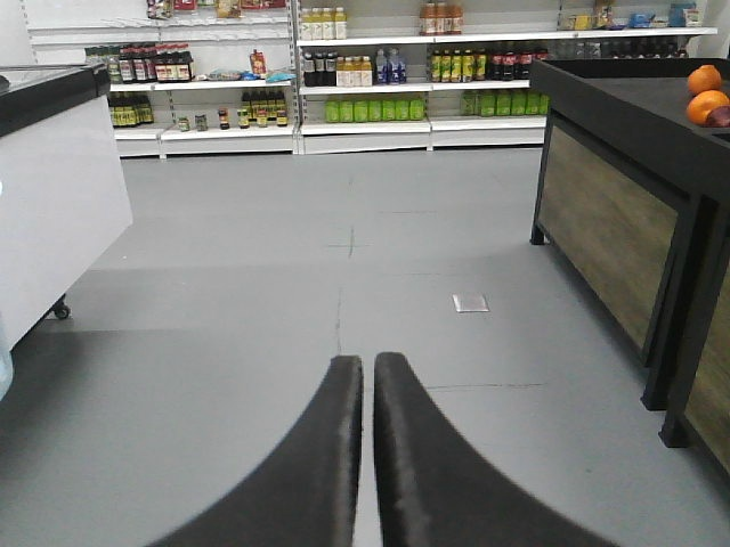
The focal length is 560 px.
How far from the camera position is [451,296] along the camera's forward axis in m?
2.076

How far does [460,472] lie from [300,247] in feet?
8.067

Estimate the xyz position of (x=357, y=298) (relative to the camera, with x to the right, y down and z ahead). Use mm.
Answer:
(-16, 160, 2091)

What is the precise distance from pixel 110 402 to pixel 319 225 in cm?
138.3

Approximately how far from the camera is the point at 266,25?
156.38 inches

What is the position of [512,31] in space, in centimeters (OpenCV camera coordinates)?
(106.5, -158.3, 401.5)

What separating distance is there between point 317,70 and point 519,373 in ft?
9.395

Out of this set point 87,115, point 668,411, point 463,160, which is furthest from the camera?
point 463,160

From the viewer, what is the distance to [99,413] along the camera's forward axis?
1560mm

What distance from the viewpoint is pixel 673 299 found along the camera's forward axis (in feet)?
4.373

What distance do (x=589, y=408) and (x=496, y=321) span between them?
0.469 meters

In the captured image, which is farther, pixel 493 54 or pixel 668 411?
pixel 493 54

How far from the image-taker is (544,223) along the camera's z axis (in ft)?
7.676

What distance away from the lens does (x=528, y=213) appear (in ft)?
9.177

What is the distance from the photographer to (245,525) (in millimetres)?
61

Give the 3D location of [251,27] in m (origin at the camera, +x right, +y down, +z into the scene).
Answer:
(-0.769, -1.591, 3.977)

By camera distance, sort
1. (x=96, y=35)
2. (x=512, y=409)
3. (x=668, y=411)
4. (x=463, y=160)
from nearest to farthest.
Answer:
(x=668, y=411), (x=512, y=409), (x=463, y=160), (x=96, y=35)

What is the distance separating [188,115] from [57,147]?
112.17 inches

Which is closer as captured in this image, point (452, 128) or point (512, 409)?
point (512, 409)

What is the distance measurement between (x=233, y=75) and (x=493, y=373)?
304.1cm

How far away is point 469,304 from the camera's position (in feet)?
6.630

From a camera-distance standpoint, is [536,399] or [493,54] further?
[493,54]

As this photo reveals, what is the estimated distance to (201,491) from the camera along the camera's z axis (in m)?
1.306
